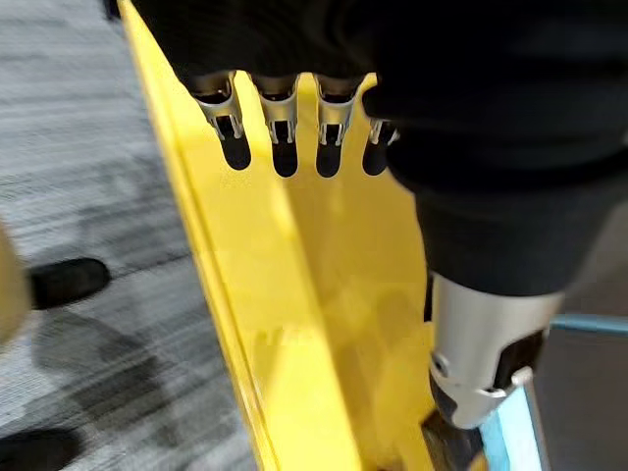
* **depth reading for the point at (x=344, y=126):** 140 millimeters
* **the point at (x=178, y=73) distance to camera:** 83 millimeters
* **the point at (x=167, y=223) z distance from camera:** 615 millimeters
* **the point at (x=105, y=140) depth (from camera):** 581 millimeters
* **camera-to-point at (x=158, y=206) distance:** 612 millimeters
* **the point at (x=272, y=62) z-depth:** 71 millimeters
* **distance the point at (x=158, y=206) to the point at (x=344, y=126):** 589 millimeters
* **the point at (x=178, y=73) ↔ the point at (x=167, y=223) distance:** 603 millimeters
